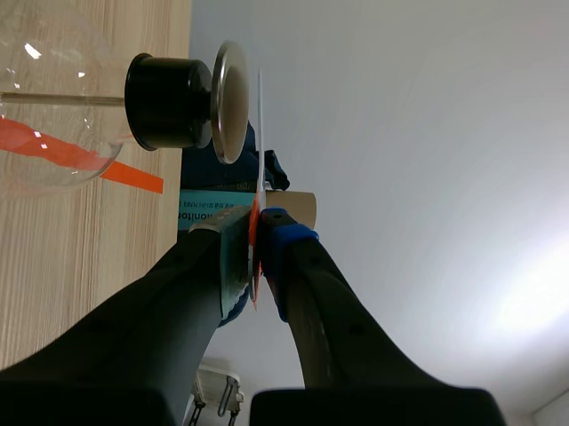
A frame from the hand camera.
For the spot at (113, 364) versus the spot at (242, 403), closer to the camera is the spot at (113, 364).
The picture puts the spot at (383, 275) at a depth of fifty-four inches.
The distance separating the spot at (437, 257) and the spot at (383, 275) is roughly eight inches.
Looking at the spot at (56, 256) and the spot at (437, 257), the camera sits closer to the spot at (56, 256).
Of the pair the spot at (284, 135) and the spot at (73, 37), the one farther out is the spot at (284, 135).
